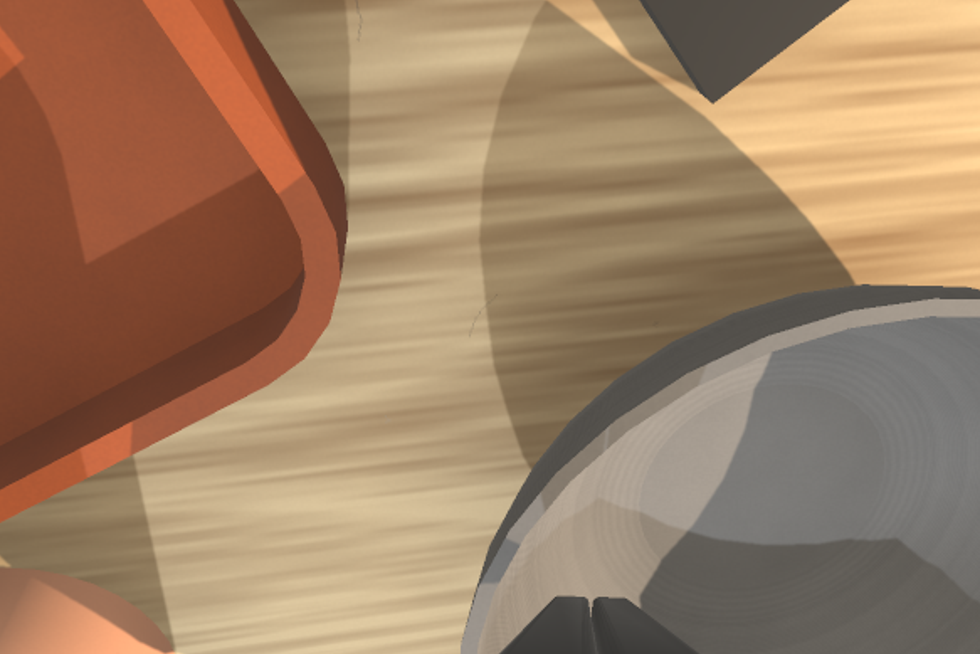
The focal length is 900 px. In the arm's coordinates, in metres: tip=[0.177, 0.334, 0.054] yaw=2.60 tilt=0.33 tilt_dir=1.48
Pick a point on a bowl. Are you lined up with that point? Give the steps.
Bowl: pixel (888, 515)
Where the gripper would land: (556, 474)
Offset right in the image ≈ 0.086 m
Offset up in the image ≈ -0.031 m
Image right, in the arm's axes = (cos(yaw), sin(yaw)) = (cos(2.60), sin(2.60)) = (-0.857, 0.516)
Image up, in the arm's axes = (-sin(yaw), cos(yaw)) = (-0.516, -0.857)
Move = offset right × image right + offset up × image up = 0.086 × (-0.857, 0.516) + (-0.031) × (-0.516, -0.857) = (-0.058, 0.071) m
New position = tip + move = (0.177, 0.334) + (-0.058, 0.071) = (0.119, 0.405) m
Distance to move = √((-0.058)² + 0.071²) = 0.092 m
Lined up (within 0.02 m)? 0.092 ≥ 0.02, so no
